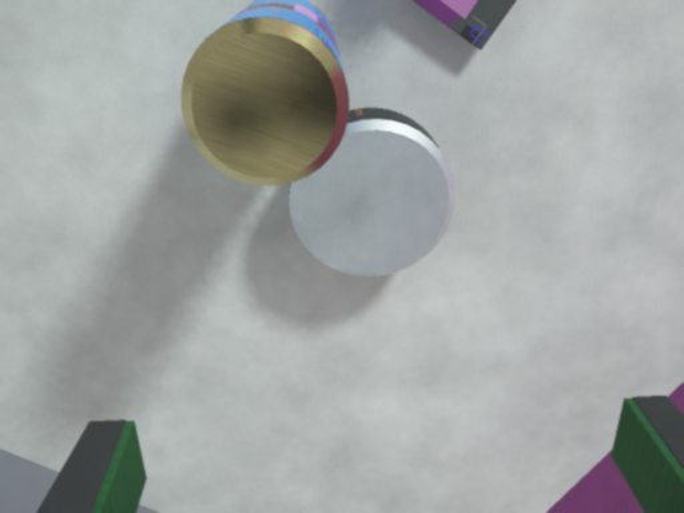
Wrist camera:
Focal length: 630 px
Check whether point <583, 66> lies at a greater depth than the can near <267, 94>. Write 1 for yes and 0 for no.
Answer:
1
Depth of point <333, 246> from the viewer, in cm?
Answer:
32.4 cm.
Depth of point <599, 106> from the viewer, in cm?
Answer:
33.3 cm.
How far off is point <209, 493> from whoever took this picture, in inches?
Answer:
17.4 in.
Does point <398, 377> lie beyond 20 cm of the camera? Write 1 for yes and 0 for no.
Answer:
1
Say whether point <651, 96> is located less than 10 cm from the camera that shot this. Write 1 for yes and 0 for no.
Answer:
0
